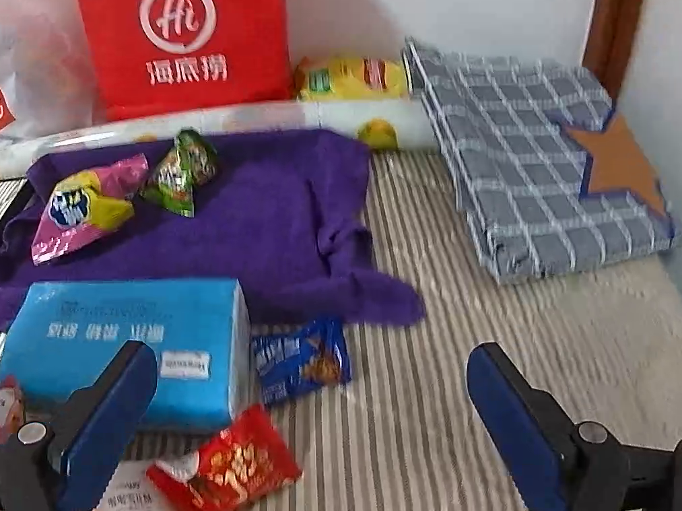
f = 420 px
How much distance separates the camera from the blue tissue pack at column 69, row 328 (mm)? About 208 millimetres.
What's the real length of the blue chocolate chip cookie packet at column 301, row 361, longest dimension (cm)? Around 5.8 centimetres long.
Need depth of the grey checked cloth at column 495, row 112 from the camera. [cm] It's about 40.8 centimetres away.
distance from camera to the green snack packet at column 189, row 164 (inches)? 14.3 inches from the camera.
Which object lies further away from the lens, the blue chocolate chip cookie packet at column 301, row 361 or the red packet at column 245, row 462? The blue chocolate chip cookie packet, it's more distant.
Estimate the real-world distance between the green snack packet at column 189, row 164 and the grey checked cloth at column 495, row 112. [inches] Around 12.7 inches.
